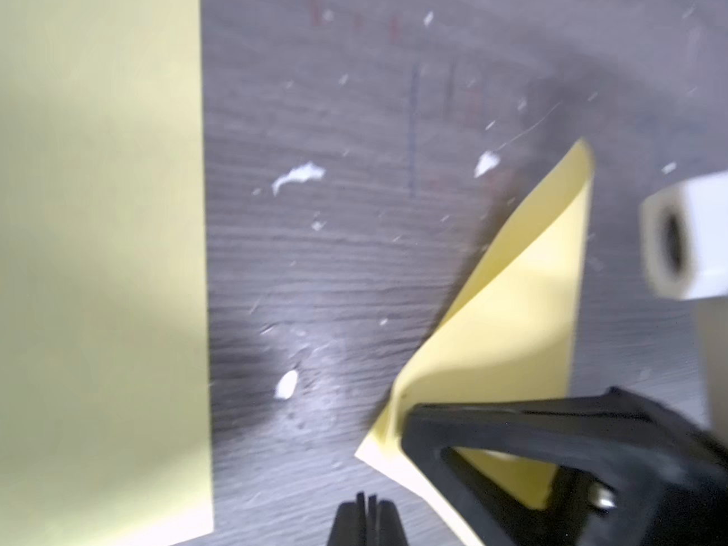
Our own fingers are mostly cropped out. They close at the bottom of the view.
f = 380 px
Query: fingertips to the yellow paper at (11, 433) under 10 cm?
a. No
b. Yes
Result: b.
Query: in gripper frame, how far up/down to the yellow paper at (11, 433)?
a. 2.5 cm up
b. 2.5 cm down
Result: a.
